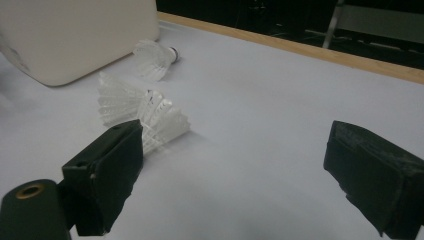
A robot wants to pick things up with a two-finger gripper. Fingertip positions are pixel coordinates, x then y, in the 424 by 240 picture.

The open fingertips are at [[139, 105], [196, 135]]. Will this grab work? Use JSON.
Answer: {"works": true}

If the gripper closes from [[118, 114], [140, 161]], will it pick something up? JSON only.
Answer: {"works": false, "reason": "misses"}

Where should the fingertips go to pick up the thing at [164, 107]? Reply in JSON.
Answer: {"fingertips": [[133, 134], [188, 115]]}

